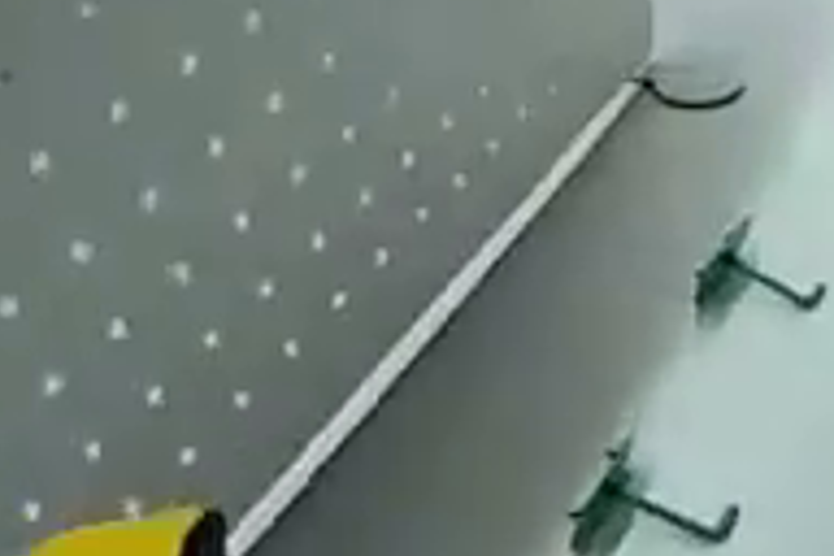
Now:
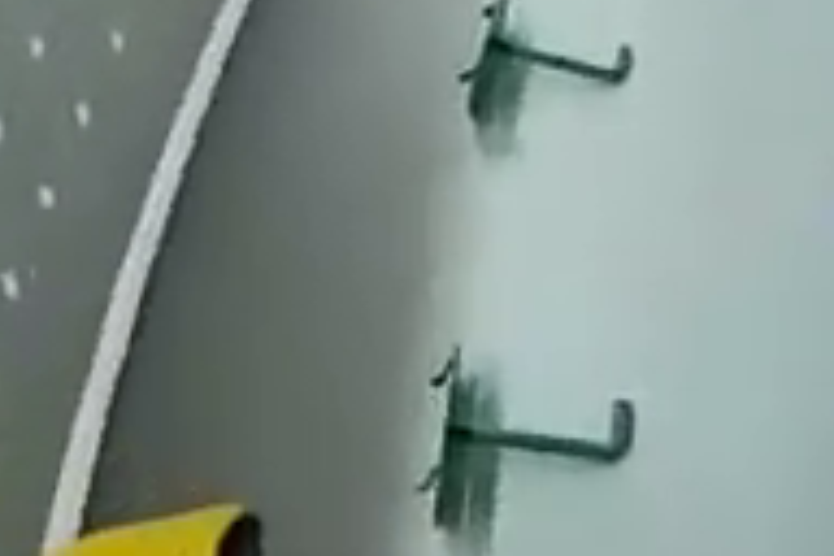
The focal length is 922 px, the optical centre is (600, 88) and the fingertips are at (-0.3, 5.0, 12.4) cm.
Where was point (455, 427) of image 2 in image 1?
[609, 485]
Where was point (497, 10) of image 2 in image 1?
[736, 236]
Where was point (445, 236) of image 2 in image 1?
[645, 381]
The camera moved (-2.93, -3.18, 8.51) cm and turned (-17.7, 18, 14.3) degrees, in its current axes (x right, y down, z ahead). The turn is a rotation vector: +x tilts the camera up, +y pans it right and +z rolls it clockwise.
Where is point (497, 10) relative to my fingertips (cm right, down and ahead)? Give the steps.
Same point in image 1: (736, 236)
Lens distortion: small
Corrected for the turn = (736, 236) rotated by (17.7, -18, -14.3) degrees = (441, -52)
Shift in y = -52 − 10 = -62 px
Pixels from centre = -52 − 88 = -140 px
Depth = (focal length × move down − pixels from centre × move ahead) ÷ shift = (922 × (-3.18) − (-140) × 8.51) ÷ (-62) = (-2931.96 − (-1191.4)) ÷ (-62) = -1740.56 ÷ (-62) = 28.1 cm
Right of the camera = (x − centre x) × depth ÷ focal length = (497 − 600) × 28.1 ÷ 922 = -3.1 cm
Down from the camera = (y − centre y) × depth ÷ focal length = (10 − 88) × 28.1 ÷ 922 = -2.4 cm
Offset = (right, down, depth) − fingertips = (-3.1, -2.4, 28.1) − (-0.3, 5.0, 12.4) = (-2.8, -7.4, 15.7) cm
Between the fingers? no
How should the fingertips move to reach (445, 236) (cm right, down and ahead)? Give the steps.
Same point in image 1: (645, 381)
Lens distortion: small
Corrected for the turn = (645, 381) rotated by (17.7, -18, -14.3) degrees = (390, 108)
Shift in y = 108 − 236 = -128 px
Pixels from centre = 108 − 88 = 20 px
Depth = (focal length × move down − pixels from centre × move ahead) ÷ shift = (922 × (-3.18) − 20 × 8.51) ÷ (-128) = (-2931.96 − 170.2) ÷ (-128) = -3102.16 ÷ (-128) = 24.2 cm
Right of the camera ≈ -4.2 cm
Down from the camera ≈ 4.0 cm
Offset = (right, down, depth) − fingertips = (-4.2, 4.0, 24.2) − (-0.3, 5.0, 12.4) = (-3.9, -1.0, 11.8) cm
Between the fingers? no
